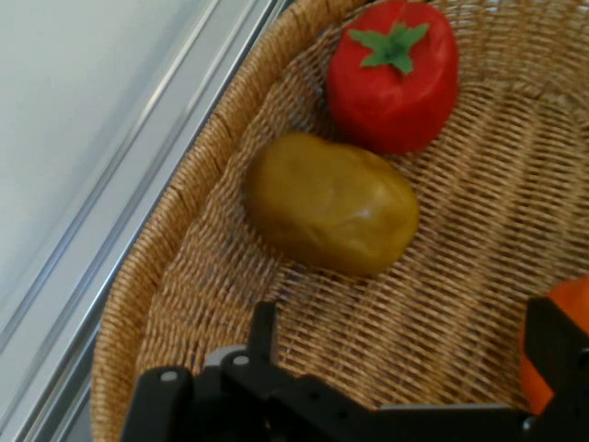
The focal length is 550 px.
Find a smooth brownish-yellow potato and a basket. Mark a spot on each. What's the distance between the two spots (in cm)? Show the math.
Smooth brownish-yellow potato: pixel (326, 202), depth ≈ 26.3 cm
Basket: pixel (424, 331), depth ≈ 28.0 cm
Difference in the image plane ≈ 8.2 cm
Depth difference = 28.0 − 26.3 = 1.7 cm
Distance = √(difference in the image plane² + depth difference²) = √(8.2² + 1.7²) = 8.4 cm
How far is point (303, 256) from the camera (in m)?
0.285
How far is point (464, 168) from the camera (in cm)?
31.6
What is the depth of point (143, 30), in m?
0.441
